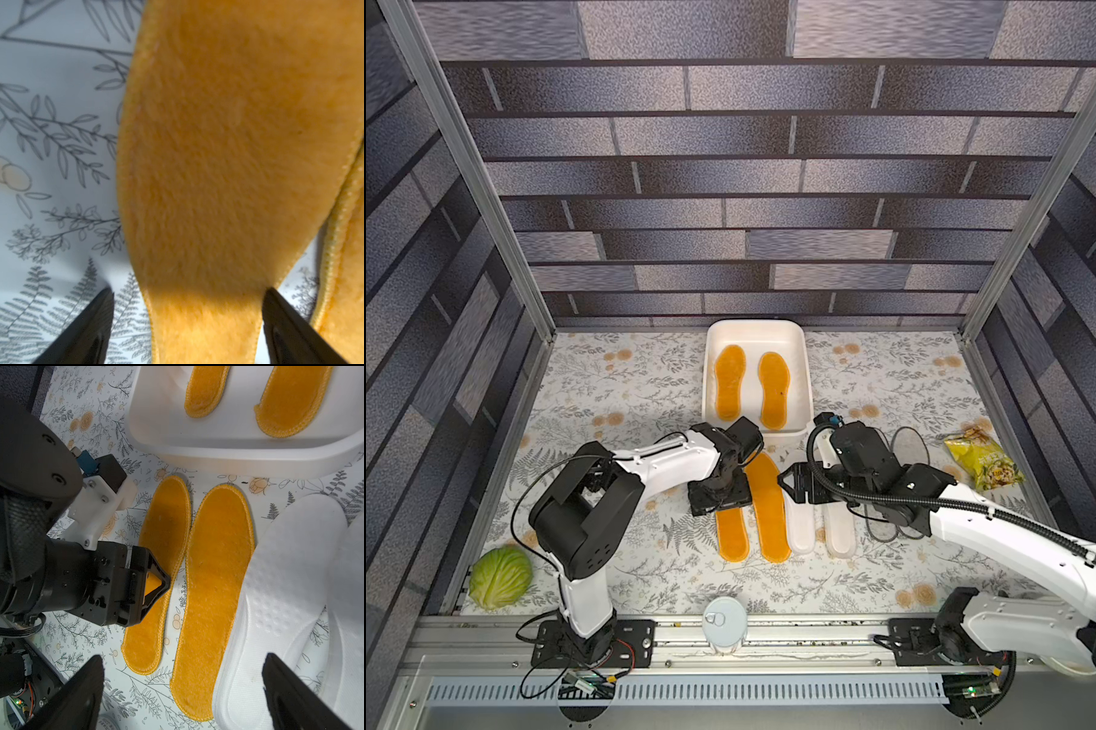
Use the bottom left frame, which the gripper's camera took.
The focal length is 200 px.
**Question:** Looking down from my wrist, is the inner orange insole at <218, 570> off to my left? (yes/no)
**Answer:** No

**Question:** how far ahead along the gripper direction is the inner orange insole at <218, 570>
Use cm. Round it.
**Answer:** Approx. 13 cm

